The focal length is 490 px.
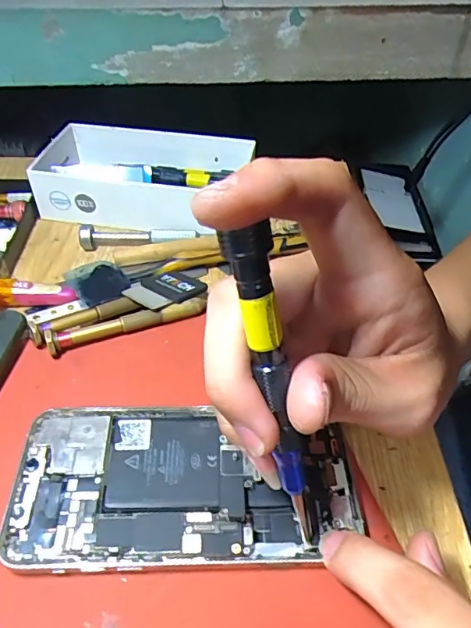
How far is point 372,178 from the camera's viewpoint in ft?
2.82

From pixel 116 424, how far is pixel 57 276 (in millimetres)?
139

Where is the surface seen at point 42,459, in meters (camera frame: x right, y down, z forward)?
(-0.086, 0.065, 0.220)

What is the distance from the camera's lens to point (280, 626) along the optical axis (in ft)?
0.60

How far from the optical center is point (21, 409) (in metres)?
0.24

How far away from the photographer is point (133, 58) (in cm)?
50.9

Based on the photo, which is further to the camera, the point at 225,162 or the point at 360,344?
the point at 225,162

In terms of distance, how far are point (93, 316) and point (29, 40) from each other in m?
0.35

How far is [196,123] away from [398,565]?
53.3cm

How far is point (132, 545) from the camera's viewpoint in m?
0.20

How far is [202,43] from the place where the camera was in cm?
49.2

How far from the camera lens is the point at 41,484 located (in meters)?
0.21

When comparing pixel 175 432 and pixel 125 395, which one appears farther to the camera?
pixel 125 395

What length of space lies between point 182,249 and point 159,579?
7.87 inches

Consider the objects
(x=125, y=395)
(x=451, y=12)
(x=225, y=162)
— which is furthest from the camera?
(x=451, y=12)

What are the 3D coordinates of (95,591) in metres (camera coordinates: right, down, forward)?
(-0.053, 0.105, 0.187)

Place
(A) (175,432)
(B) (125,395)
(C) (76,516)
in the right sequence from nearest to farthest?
(C) (76,516)
(A) (175,432)
(B) (125,395)

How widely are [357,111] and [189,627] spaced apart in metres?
0.85

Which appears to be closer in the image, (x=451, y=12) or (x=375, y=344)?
(x=375, y=344)

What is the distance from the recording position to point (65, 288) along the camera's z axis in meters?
0.30

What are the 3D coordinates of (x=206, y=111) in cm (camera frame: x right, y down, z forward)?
(-3.4, -23.2, 56.2)

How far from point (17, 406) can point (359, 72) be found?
47.4 cm

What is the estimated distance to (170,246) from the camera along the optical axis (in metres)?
0.33
